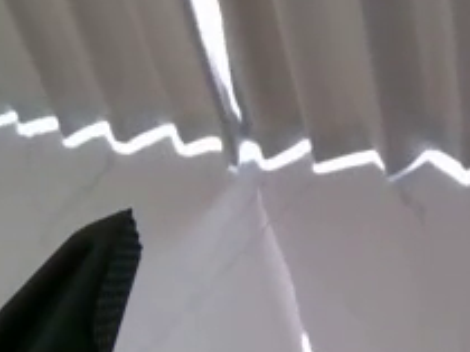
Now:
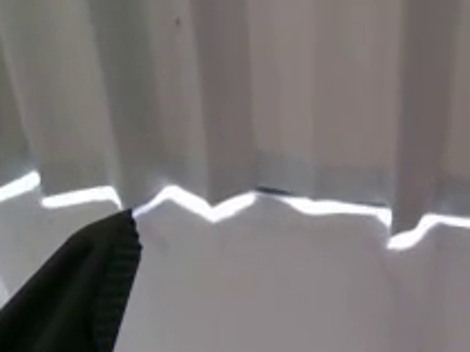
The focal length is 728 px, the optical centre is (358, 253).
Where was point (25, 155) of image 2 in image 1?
[297, 125]
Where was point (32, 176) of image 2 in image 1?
[303, 144]
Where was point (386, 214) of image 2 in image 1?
out of view
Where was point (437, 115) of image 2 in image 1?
out of view
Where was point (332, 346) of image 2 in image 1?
out of view
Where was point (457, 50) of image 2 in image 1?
out of view
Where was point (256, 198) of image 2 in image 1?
out of view
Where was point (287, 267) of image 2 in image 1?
out of view
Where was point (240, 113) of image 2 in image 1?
out of view
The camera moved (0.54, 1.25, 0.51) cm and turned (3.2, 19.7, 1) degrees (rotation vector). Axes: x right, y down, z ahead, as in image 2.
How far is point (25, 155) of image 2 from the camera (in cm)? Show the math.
In image 1: (297, 125)
Lens distortion: small
Corrected for the turn = (297, 125) rotated by (-3.2, -19.7, -1) degrees = (26, 160)
Shift in y = 160 - 155 = 5 px, too small to triangulate
Estimated depth ≈ 147.4 cm
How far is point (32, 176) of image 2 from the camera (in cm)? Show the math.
In image 1: (303, 144)
Lens distortion: small
Corrected for the turn = (303, 144) rotated by (-3.2, -19.7, -1) degrees = (33, 181)
Shift in y = 181 - 176 = 5 px, too small to triangulate
Estimated depth ≈ 149.2 cm
